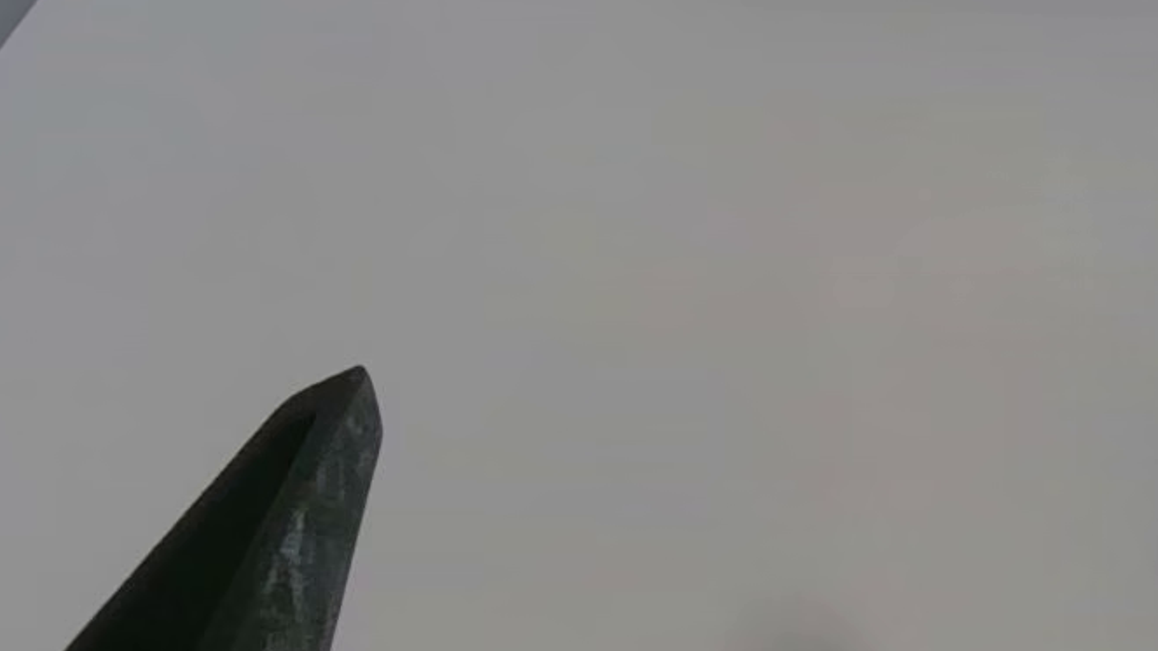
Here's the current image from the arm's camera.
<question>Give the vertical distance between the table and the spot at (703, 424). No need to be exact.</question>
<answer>0 cm</answer>
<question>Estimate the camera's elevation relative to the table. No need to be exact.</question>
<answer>17 cm</answer>
